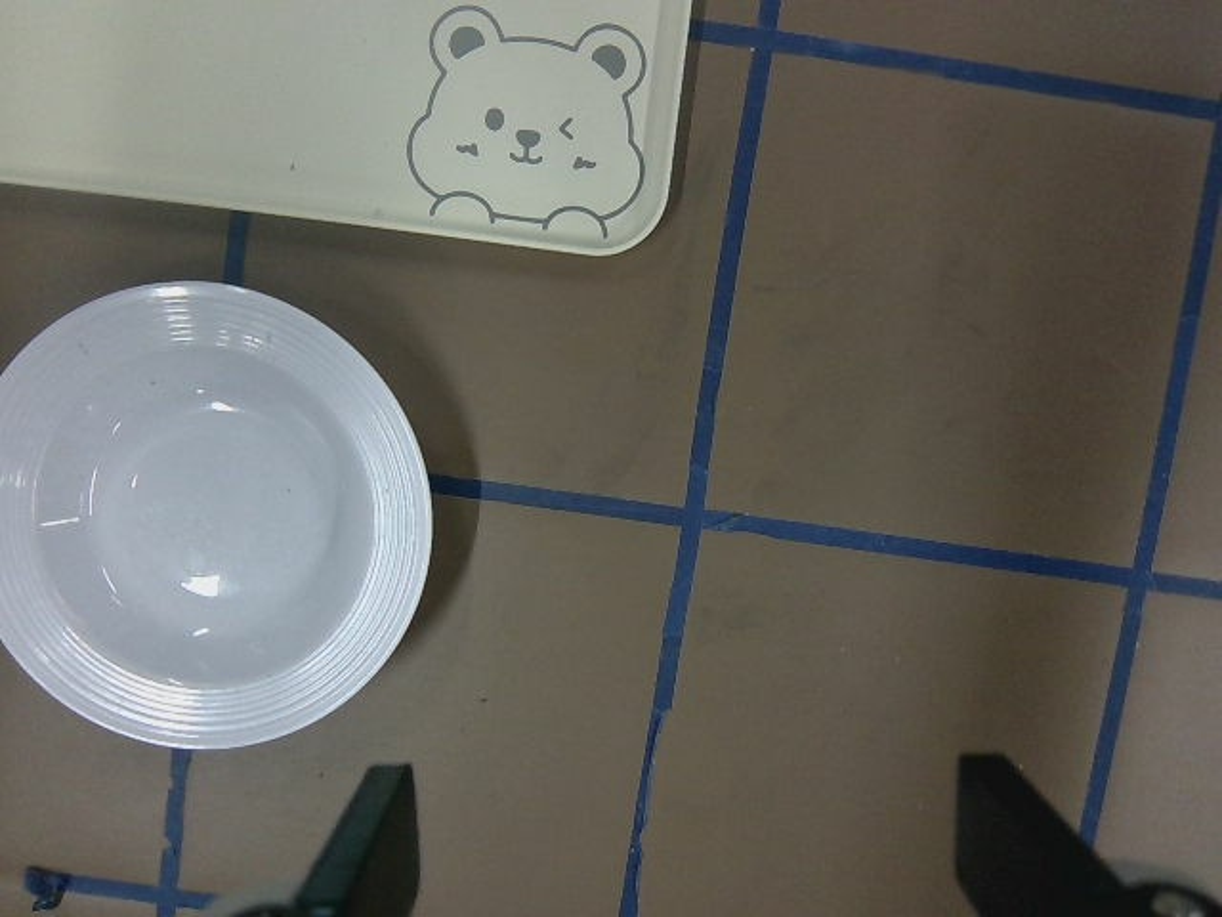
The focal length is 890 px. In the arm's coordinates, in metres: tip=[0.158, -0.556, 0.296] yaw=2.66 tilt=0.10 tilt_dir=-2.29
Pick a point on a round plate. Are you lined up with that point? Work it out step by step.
Round plate: pixel (201, 512)
Where the gripper would land: (627, 561)
Error right in the image ~ -0.214 m
Error up in the image ~ 0.031 m
Image right, in the arm's axes = (cos(yaw), sin(yaw)) = (cos(2.66), sin(2.66)) = (-0.886, 0.463)
Image up, in the arm's axes = (-sin(yaw), cos(yaw)) = (-0.463, -0.886)
Move = error right * image right + error up * image up = -0.214 * (-0.886, 0.463) + 0.031 * (-0.463, -0.886) = (0.175, -0.127) m
Target = tip + move = (0.158, -0.556) + (0.175, -0.127) = (0.333, -0.683) m
Distance to move = sqrt(0.175**2 + (-0.127)**2) = 0.216 m
Lined up (within 0.02 m)? 0.216 >= 0.02, so no
